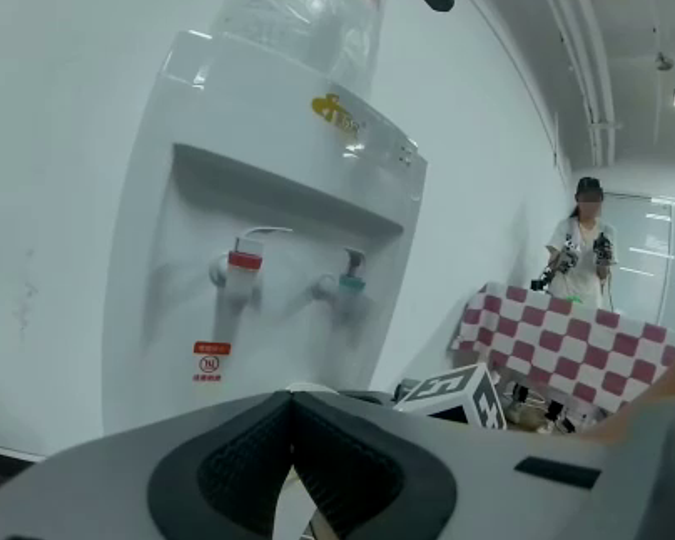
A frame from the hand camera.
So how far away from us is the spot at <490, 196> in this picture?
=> 102.8 cm
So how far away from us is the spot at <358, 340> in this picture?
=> 30.6 cm
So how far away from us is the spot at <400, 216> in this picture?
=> 27.3 cm
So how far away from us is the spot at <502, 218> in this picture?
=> 114.6 cm
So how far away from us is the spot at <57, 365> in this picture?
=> 23.8 cm
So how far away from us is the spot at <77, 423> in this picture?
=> 26.2 cm
